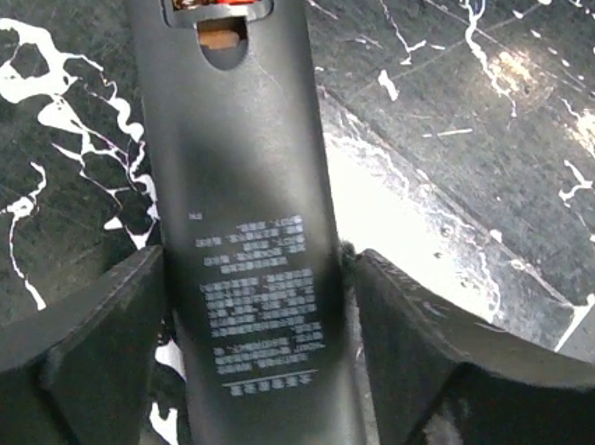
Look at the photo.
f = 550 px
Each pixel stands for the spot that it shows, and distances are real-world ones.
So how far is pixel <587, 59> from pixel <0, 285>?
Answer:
18.3 centimetres
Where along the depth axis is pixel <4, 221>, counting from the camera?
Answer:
14.5 centimetres
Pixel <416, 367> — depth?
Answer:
9.4 centimetres
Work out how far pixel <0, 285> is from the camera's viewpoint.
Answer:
14.6 centimetres
